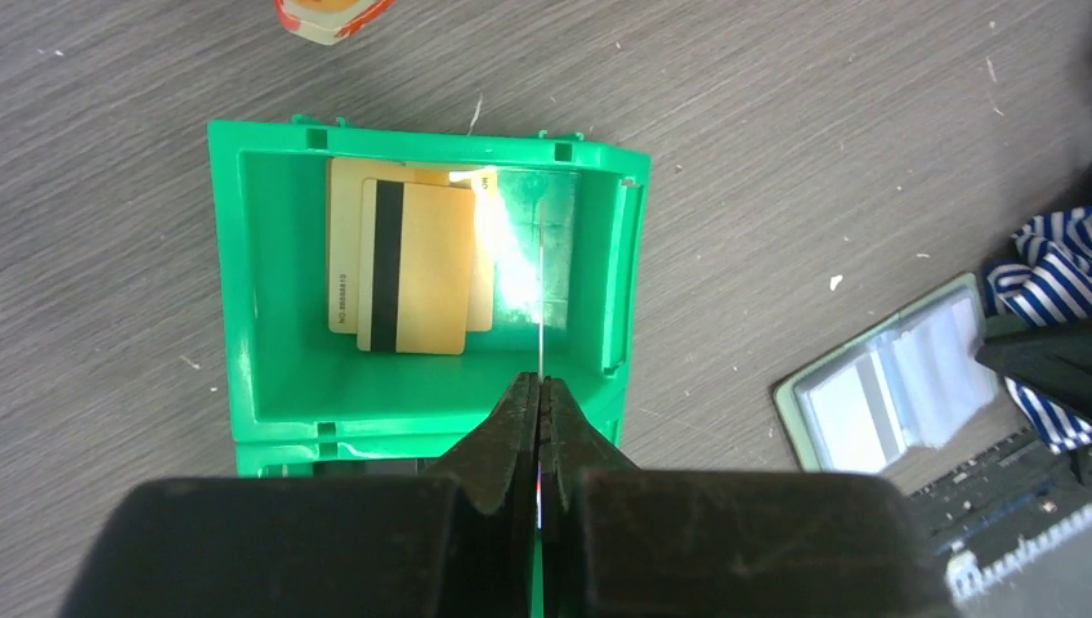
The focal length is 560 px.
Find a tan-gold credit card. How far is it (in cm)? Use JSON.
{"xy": [415, 267], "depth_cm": 27.7}
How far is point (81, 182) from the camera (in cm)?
24.9
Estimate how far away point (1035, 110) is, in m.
0.344
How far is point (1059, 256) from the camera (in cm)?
33.6
